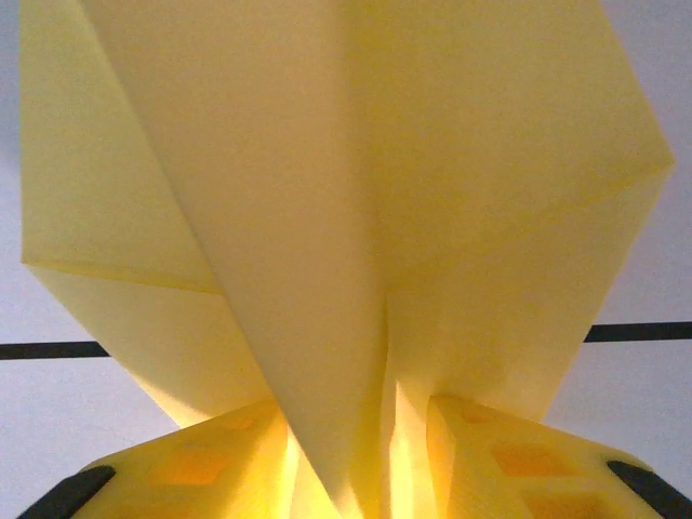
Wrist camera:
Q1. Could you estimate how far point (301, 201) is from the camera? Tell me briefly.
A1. Roughly 8.3cm.

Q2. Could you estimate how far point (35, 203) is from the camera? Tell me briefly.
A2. Roughly 9.0cm.

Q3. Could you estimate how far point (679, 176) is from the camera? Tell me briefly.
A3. Roughly 8.4cm.

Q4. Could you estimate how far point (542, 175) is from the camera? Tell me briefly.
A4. Roughly 8.2cm.

